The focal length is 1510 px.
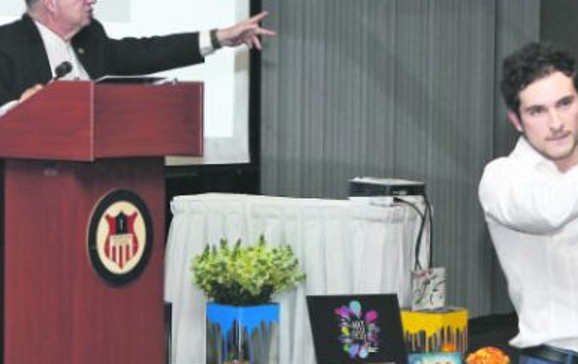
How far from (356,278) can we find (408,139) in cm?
343

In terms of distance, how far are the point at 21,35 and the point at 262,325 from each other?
7.09 feet

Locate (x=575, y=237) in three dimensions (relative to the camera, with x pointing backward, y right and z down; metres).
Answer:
(-2.74, 0.53, 0.10)

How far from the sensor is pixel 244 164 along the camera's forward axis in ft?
22.6

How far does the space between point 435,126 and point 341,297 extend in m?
4.07

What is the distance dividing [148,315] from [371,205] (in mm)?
2209

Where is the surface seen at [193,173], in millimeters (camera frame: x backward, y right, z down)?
(-7191, -452, -39)

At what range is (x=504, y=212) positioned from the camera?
8.75 ft

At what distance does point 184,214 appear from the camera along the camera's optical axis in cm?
664

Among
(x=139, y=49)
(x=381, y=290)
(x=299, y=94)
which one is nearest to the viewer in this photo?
(x=139, y=49)

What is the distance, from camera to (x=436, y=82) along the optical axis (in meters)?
9.64

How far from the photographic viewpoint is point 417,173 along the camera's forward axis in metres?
9.56

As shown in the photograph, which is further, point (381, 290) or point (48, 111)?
point (381, 290)

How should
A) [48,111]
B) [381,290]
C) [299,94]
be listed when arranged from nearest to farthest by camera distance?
1. [48,111]
2. [381,290]
3. [299,94]

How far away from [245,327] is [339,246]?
517 mm

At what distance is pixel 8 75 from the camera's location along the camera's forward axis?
4.41 meters

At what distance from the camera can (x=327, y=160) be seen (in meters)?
8.87

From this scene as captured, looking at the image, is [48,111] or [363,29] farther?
[363,29]

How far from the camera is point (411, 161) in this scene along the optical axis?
9.49m

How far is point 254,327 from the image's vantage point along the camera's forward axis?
6239 millimetres

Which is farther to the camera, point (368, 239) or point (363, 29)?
point (363, 29)

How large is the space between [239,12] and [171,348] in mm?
1577

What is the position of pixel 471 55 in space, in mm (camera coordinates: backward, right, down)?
(-9906, 1202, -833)
